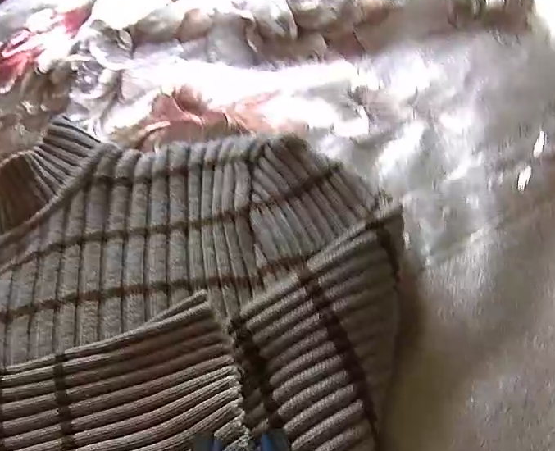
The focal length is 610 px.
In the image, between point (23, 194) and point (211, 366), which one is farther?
point (23, 194)

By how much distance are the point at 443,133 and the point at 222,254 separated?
0.107 m

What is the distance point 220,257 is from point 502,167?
0.382ft

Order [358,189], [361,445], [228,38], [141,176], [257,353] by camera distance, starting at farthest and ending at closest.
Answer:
[228,38] → [141,176] → [358,189] → [257,353] → [361,445]

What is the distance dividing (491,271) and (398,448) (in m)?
0.070

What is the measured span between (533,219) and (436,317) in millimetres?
54

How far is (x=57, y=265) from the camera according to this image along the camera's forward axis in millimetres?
245

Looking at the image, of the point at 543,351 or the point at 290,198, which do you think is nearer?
the point at 543,351

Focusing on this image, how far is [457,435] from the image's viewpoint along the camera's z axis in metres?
0.174

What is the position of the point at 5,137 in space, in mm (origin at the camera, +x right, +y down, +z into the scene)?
(-163, -57, 342)

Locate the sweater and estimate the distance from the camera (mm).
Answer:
(39,307), 234 mm

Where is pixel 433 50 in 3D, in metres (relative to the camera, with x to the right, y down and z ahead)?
(0.077, -0.088, 0.288)

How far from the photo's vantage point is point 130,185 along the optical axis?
0.267m

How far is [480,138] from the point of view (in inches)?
9.58

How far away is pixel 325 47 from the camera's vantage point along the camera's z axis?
311 millimetres

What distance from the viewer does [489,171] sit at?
9.12 inches

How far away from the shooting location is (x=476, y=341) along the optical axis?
0.630 ft

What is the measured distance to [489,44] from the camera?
279 millimetres
